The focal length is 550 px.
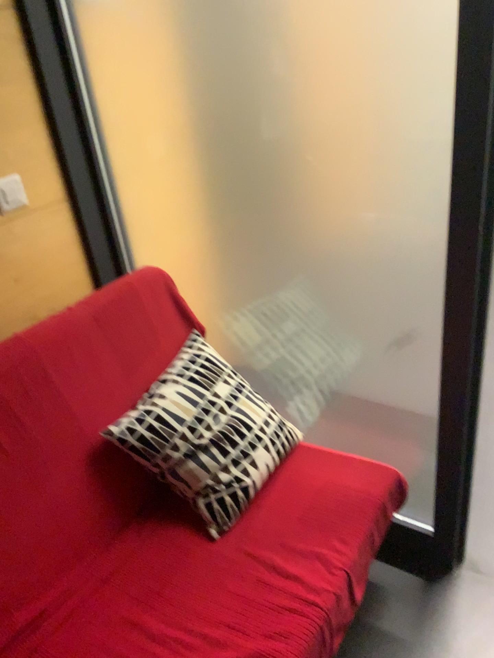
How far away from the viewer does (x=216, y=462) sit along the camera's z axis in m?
1.40

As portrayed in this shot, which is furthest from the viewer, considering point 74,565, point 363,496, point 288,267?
point 288,267

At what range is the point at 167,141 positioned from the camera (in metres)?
1.68

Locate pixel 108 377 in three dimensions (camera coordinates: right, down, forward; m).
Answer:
(-0.36, 0.15, 1.45)

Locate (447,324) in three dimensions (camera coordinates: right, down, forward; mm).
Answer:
(452, 5, 1234)

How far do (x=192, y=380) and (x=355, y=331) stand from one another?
0.57 meters

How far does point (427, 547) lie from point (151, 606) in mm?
830

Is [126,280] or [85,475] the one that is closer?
[85,475]

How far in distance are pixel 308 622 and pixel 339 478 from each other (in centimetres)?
40

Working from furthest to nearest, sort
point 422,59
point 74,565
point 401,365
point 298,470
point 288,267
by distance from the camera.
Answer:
point 401,365 → point 288,267 → point 298,470 → point 74,565 → point 422,59

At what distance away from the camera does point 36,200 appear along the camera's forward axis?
1556 millimetres

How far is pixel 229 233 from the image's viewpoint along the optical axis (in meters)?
1.72

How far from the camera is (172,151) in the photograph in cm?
169

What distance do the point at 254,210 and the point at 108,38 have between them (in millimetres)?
623

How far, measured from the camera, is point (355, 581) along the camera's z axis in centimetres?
135

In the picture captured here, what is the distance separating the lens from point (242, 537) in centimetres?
132

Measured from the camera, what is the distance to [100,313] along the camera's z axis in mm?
1449

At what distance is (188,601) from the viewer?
1.19 meters

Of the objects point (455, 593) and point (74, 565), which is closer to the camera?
point (74, 565)

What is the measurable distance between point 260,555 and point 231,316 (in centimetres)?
74

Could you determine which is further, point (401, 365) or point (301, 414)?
point (401, 365)

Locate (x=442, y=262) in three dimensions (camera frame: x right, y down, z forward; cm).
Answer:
(42, -13, 117)

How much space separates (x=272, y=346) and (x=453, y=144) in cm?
85
